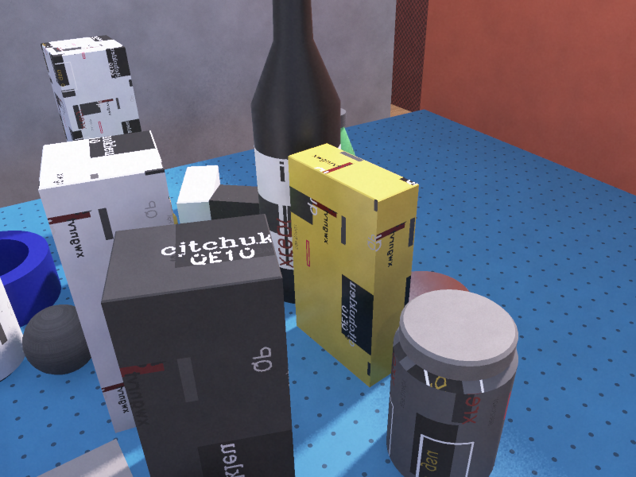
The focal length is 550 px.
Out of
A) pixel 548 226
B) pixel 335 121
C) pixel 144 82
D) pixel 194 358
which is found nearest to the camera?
pixel 194 358

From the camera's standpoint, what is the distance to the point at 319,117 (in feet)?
1.433

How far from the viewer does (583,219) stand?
2.152ft

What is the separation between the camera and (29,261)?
513mm

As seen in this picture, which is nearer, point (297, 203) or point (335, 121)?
point (297, 203)

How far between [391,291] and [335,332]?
0.074m

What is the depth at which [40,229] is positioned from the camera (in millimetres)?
660

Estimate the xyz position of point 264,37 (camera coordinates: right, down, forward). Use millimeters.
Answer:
(-90, -338, 923)

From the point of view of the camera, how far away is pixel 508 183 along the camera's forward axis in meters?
0.744

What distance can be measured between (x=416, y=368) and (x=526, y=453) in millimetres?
134

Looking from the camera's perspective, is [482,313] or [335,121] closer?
[482,313]

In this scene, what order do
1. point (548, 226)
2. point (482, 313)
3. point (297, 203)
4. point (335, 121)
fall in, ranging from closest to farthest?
point (482, 313)
point (297, 203)
point (335, 121)
point (548, 226)

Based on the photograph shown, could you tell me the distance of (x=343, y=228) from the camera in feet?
1.275

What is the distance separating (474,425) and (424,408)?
30 mm

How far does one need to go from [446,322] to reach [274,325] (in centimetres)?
10.9

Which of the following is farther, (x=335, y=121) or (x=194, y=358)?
(x=335, y=121)

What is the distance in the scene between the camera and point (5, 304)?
1.433 feet

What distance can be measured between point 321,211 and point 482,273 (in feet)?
0.785

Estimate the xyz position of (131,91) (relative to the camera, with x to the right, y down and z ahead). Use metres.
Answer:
(-0.188, -0.149, 0.552)

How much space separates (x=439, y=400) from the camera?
309 mm

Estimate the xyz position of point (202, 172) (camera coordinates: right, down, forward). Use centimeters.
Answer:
(-14.0, -8.0, 66.3)

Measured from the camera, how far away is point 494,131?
2.889 feet

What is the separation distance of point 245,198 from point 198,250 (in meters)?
0.314
